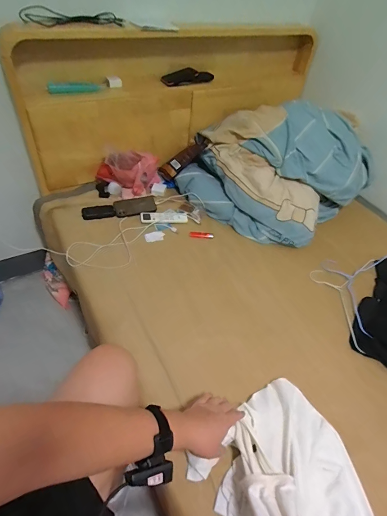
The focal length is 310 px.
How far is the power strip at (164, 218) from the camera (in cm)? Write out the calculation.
Endpoints: (140, 218), (188, 218)
Actual size ~ 16.8 cm
Size in pixels = 188 - 140 = 48 px
Distance = focal length * actual size / size in pixels = 310 * 16.8 / 48 = 108.5 cm
